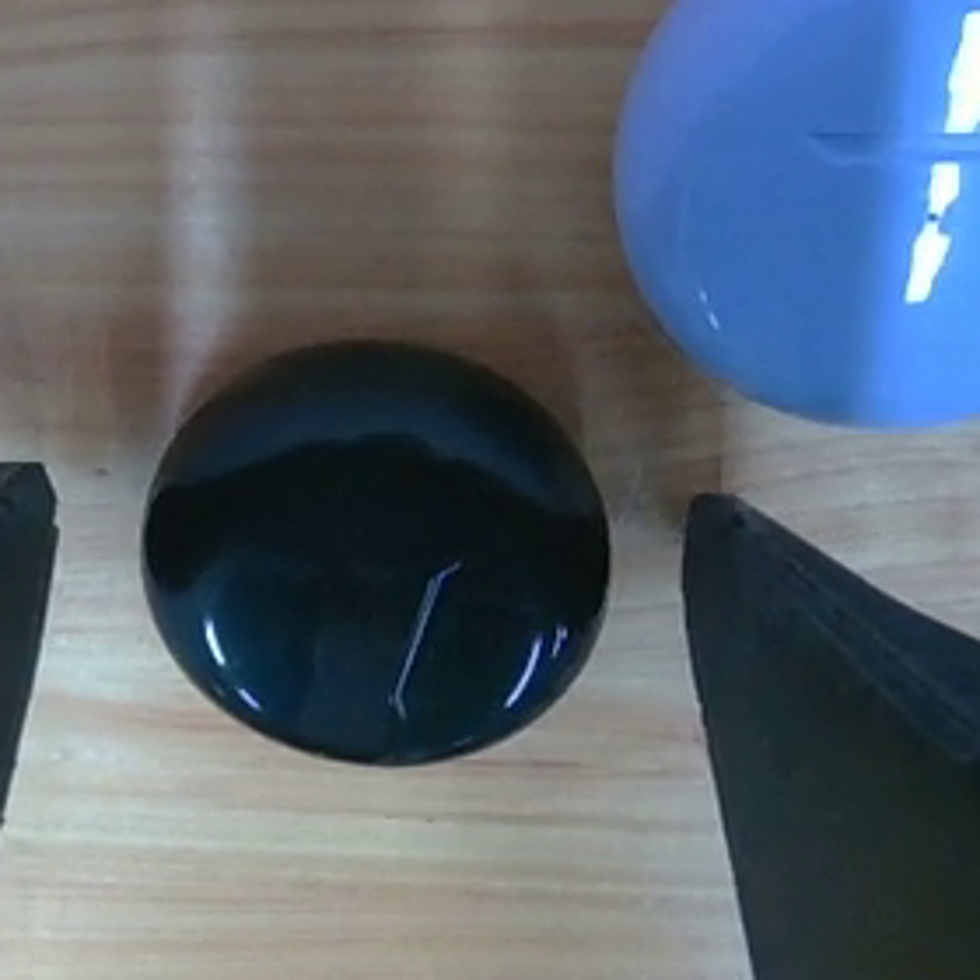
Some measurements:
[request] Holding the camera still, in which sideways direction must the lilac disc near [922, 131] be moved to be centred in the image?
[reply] left
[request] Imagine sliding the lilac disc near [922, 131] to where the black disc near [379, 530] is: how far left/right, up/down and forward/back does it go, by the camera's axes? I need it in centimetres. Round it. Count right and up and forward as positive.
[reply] -4, -4, 2
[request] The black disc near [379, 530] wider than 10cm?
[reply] No
